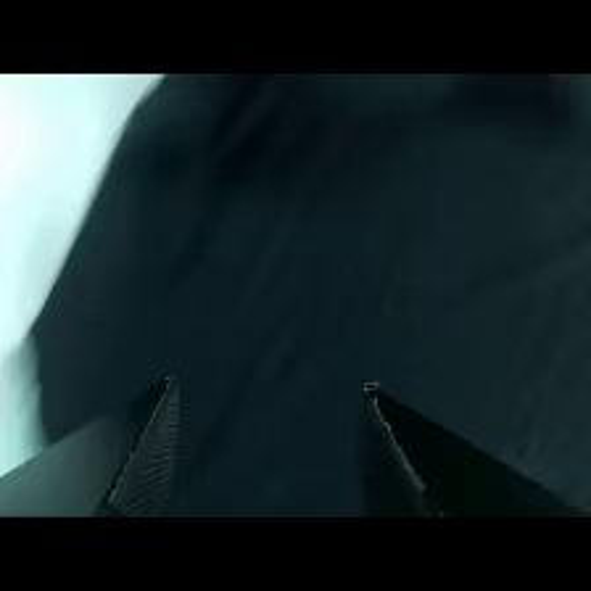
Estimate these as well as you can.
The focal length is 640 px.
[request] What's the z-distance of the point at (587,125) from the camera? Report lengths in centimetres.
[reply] 41.2 centimetres
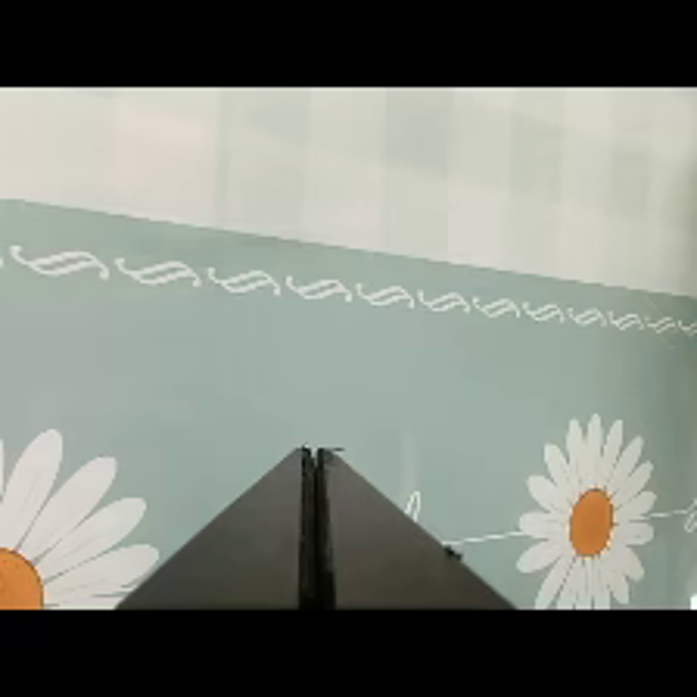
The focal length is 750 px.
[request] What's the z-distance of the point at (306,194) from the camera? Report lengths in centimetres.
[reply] 30.7 centimetres
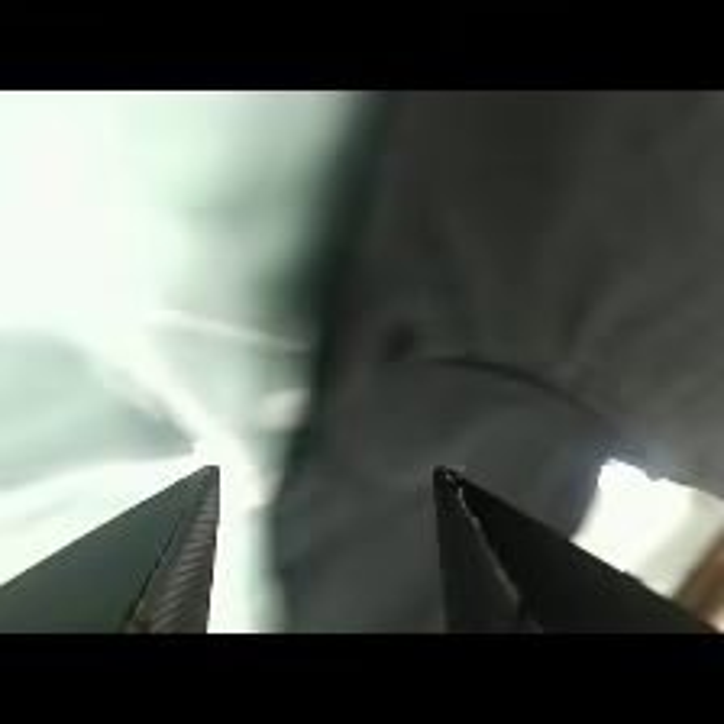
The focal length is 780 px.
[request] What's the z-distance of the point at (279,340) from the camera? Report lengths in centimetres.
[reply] 17.3 centimetres
